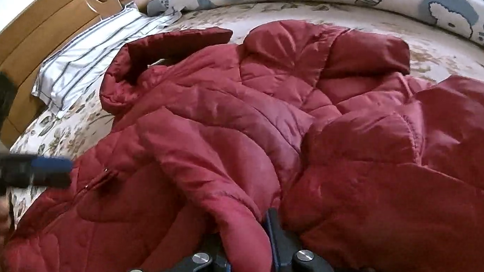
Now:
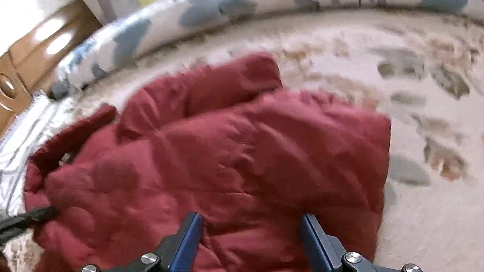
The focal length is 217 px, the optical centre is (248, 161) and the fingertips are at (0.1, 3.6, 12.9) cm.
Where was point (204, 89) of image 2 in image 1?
[347, 46]
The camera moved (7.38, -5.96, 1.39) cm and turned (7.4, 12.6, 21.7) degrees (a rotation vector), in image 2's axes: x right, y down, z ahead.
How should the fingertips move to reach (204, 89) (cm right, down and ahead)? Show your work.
Match in image 1: (347, 46)
Lens distortion: too large to triangulate
Depth: about 25.2 cm
Right of the camera: about -5.3 cm
Down from the camera: about -8.7 cm
From the fingertips = (right, down, depth) - fingertips = (-5.3, -8.7, 25.2) - (0.1, 3.6, 12.9) = (-5.4, -12.3, 12.3) cm
Would closing now pinch that exact spot? no
